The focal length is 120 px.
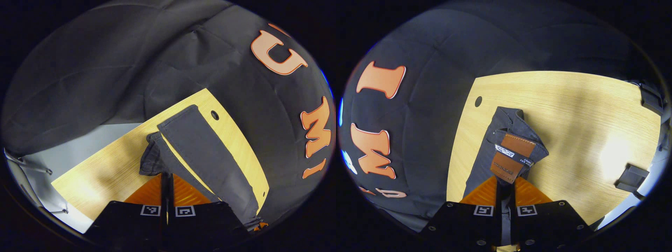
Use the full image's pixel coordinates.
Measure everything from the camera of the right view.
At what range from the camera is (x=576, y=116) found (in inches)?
8.98

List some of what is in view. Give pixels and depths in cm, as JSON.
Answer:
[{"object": "pale wooden table", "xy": [576, 115], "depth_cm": 22.9}]

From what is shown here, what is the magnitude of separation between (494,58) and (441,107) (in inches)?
18.24

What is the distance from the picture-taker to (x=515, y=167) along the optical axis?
12.6 centimetres

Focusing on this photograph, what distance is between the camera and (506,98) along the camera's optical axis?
40.0 cm

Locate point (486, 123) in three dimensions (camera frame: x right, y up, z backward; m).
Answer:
(-0.070, 0.014, -0.442)

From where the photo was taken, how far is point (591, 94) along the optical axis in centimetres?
20.7

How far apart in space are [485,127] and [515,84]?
0.223 m

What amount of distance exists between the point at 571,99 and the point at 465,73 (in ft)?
1.892

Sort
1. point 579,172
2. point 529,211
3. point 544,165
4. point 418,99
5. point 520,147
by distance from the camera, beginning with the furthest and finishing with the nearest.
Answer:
point 418,99 → point 544,165 → point 579,172 → point 520,147 → point 529,211

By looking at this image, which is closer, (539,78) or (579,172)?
(579,172)

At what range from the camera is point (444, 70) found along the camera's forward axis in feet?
1.557

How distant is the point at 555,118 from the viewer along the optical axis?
0.265 metres

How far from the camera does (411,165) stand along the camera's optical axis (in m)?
0.490

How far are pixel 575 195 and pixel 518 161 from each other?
211 mm

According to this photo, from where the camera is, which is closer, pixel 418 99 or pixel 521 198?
pixel 521 198

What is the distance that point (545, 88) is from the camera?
303 mm

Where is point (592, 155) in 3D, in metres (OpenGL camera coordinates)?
(0.194, -0.072, -0.182)
